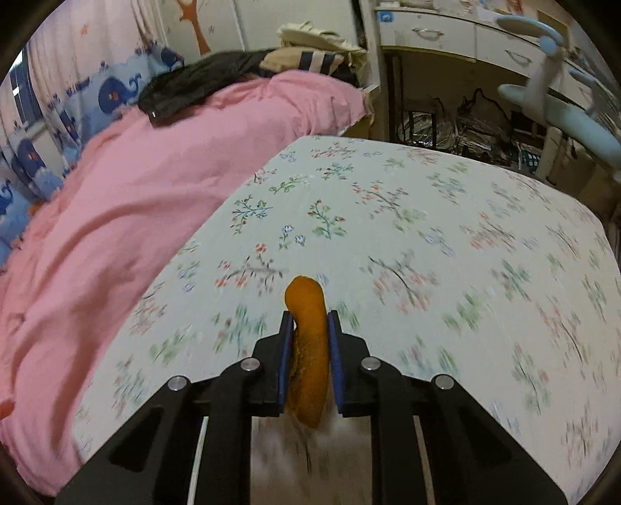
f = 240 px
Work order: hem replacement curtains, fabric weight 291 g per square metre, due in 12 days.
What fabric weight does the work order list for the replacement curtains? 291 g per square metre.
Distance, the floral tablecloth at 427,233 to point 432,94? approximately 1524 mm
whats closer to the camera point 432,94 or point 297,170 point 297,170
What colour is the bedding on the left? The bedding is pink.
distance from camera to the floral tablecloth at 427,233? approximately 198 mm
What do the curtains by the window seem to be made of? Fabric.
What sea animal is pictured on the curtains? The curtains have blue whales on them.
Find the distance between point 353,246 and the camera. approximately 201 mm
